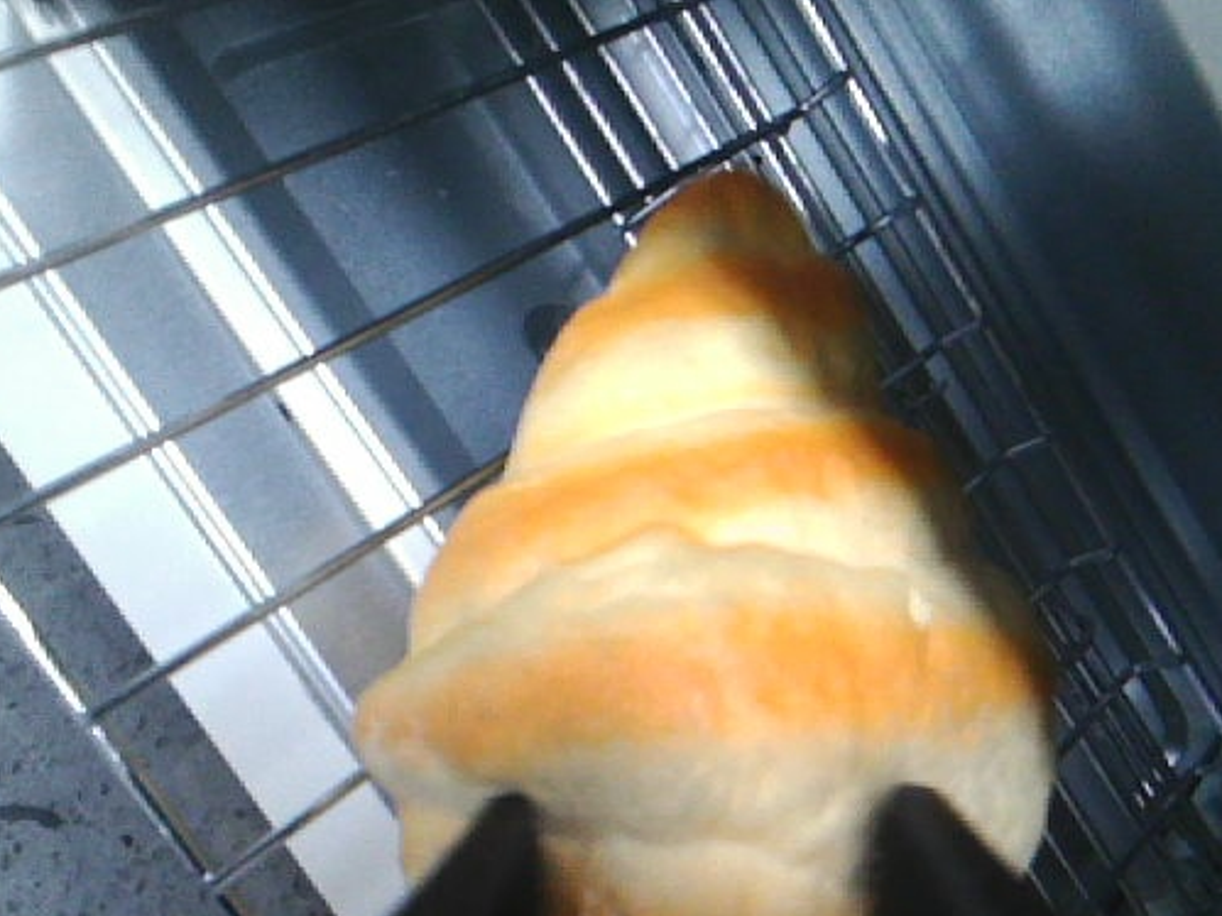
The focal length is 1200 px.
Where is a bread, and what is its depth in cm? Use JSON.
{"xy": [713, 620], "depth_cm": 10.9}
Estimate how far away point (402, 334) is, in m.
0.21
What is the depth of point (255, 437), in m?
0.19
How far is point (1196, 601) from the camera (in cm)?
30.0
